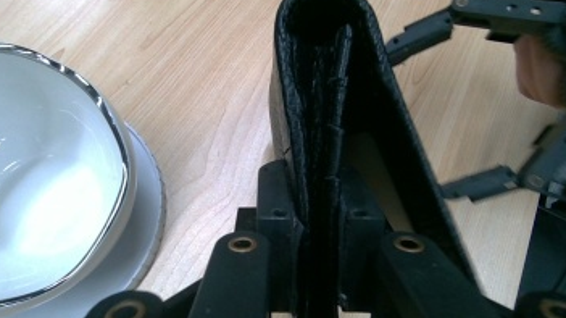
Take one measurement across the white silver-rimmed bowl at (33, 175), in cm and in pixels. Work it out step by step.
Actual span ≈ 12.5 cm
Opposite edges: (31, 50), (31, 305)
Apparent span = 305 - 50 = 255 px
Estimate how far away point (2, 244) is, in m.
0.22
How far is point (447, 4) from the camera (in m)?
0.36
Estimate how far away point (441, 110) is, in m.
0.31
